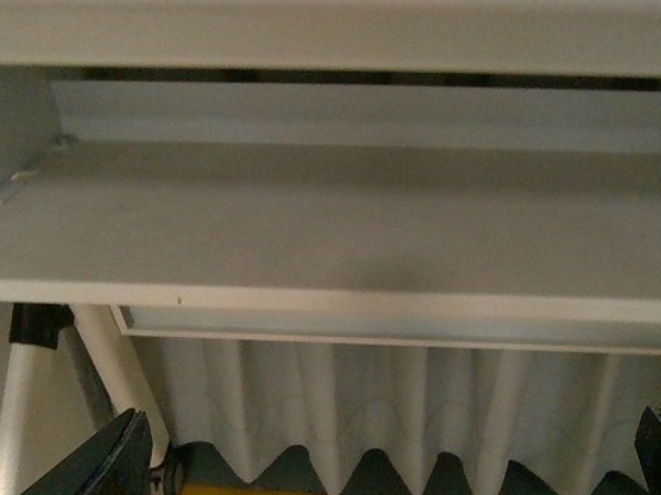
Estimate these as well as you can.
Q1. Next, the distance between point (394, 404) and point (318, 486). (Unit: cm)
A1. 14.1 cm

Q2. Please tell me the depth of point (409, 463) as seen from the camera. (Unit: cm)
A2. 73.7 cm

Q3. What's the distance from my viewpoint to point (318, 486) in cm?
A3. 74.7 cm

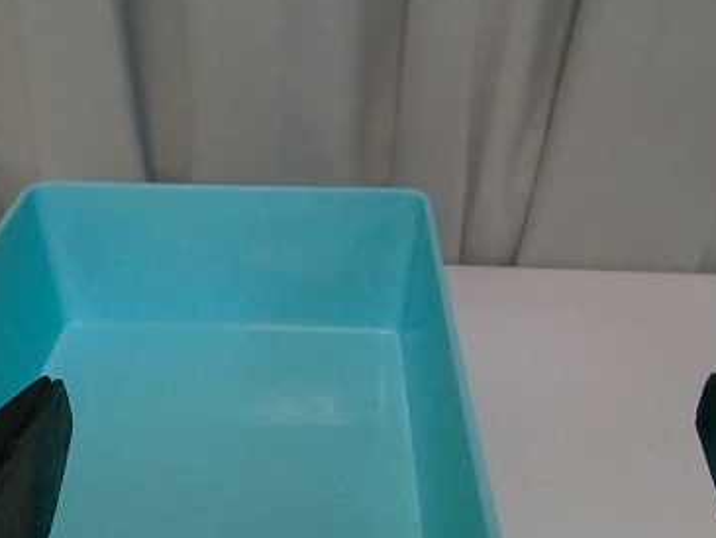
Q4. Next, the distance between the teal bin located at (246, 425) and point (89, 535). (Unit: cm)
A4. 10.3 cm

Q5. Please tell me the depth of the teal bin located at (246, 425) as seen from the camera. (Unit: cm)
A5. 44.3 cm

Q6. What's the distance from my viewpoint to point (328, 537) in cm?
A6. 38.5 cm

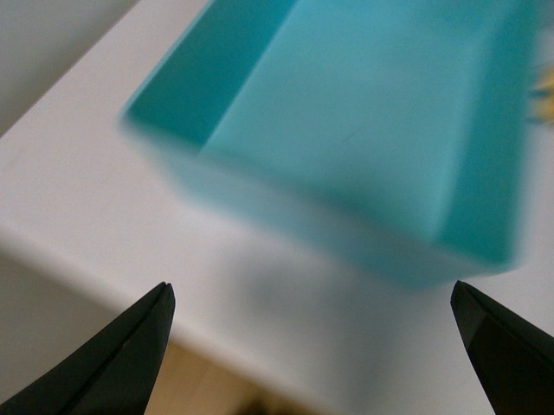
Q7. Next, the distance between the bin located at (363, 113) and point (301, 44). (Unit: cm)
A7. 10.9 cm

Q8. Please tell me the depth of the bin located at (363, 113) as seen from the camera. (Unit: cm)
A8. 33.2 cm

Q9. What's the distance from my viewpoint to point (301, 44) in cm?
A9. 36.9 cm

